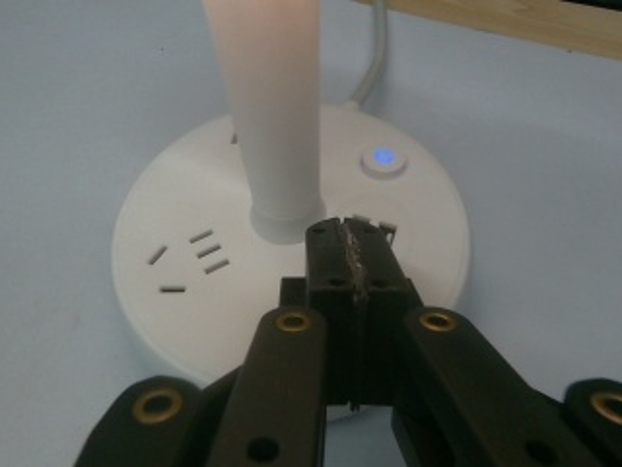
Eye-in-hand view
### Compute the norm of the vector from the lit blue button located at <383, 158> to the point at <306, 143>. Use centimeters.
5 cm.

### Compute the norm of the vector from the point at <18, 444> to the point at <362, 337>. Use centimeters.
12 cm.

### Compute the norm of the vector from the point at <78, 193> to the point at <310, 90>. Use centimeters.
14 cm.

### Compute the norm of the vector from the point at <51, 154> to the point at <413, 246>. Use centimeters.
17 cm.

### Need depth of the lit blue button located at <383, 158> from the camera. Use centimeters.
15 cm.

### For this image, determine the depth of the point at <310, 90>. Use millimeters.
93 mm.

